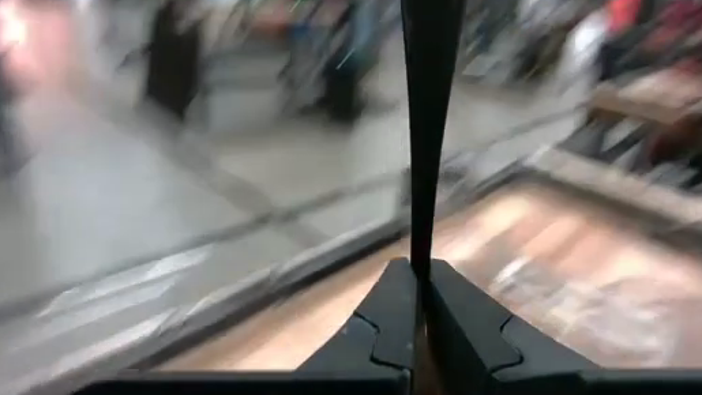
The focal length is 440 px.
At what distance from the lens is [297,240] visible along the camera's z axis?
211.0 centimetres

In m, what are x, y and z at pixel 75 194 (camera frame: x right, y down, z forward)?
(-1.397, -0.016, 2.335)

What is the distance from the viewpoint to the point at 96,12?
4.287 meters

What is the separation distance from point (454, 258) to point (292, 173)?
2.381 m

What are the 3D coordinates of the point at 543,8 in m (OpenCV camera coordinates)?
(2.109, -2.068, 4.697)

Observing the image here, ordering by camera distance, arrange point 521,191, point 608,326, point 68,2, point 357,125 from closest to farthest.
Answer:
point 608,326, point 521,191, point 357,125, point 68,2

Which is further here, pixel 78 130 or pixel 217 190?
pixel 78 130

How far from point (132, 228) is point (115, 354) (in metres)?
1.982

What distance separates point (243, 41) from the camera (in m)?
3.671

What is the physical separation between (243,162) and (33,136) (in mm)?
1333

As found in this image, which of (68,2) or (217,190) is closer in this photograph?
(217,190)

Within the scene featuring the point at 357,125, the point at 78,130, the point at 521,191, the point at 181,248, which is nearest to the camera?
the point at 521,191

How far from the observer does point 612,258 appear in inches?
19.43

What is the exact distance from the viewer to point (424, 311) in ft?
0.291

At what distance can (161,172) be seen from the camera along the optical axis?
8.645 feet

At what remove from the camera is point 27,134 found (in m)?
2.951

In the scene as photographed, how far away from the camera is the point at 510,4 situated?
4.892 m

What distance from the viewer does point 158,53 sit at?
10.746 feet

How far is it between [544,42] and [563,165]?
473.8cm

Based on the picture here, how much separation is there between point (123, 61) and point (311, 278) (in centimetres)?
449.6

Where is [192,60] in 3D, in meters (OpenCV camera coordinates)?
(-1.096, -0.955, 3.166)

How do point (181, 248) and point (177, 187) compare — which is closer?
point (181, 248)

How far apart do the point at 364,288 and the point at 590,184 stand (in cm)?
44.0
